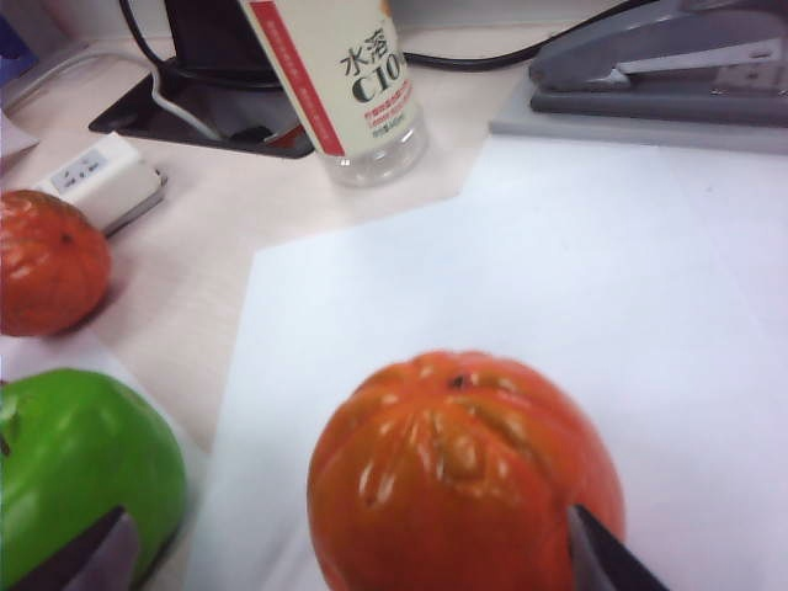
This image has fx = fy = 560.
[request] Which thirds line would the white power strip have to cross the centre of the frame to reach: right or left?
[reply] right
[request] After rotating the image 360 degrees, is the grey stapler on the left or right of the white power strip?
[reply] right
